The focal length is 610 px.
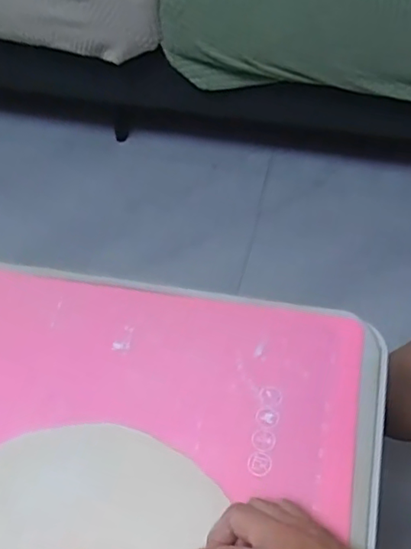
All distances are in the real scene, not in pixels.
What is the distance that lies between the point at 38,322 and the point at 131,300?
0.281 ft

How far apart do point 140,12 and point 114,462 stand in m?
0.801

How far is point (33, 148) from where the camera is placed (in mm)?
1341

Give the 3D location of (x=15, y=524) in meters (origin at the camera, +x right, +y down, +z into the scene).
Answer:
(-0.139, 0.184, 0.443)

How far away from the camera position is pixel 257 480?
454 mm

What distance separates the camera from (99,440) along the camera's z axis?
475 mm

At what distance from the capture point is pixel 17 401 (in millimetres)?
504

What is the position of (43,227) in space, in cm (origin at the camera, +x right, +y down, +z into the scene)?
(-32.9, -9.2, 127.2)

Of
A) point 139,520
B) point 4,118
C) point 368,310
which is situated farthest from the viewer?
point 4,118

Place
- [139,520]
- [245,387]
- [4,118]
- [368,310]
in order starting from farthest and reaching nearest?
[4,118], [368,310], [245,387], [139,520]

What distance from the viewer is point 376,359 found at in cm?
51.8

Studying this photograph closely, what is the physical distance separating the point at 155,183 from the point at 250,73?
0.330m

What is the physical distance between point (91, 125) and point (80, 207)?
20.0 cm

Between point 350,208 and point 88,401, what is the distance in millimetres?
913

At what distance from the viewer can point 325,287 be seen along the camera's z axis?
1.241m

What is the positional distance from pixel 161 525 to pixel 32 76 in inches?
38.85

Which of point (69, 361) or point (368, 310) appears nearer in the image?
point (69, 361)

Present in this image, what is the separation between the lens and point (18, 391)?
1.671 feet

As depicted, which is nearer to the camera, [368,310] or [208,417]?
[208,417]

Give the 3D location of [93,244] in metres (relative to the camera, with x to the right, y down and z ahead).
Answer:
(-0.228, -0.058, 1.264)

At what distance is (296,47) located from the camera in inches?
39.56

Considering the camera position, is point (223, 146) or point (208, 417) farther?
point (223, 146)

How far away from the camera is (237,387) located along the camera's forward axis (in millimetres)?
504
